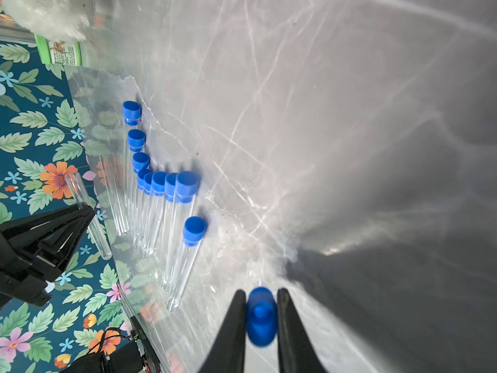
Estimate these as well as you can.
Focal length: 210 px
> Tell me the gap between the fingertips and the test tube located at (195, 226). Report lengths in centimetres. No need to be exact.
8 centimetres
